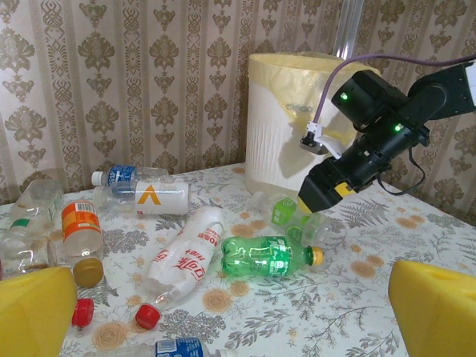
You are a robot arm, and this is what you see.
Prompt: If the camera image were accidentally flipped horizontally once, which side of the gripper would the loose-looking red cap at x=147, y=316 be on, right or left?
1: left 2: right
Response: 2: right

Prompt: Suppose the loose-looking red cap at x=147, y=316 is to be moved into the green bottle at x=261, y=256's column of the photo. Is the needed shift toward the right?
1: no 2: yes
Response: 2: yes

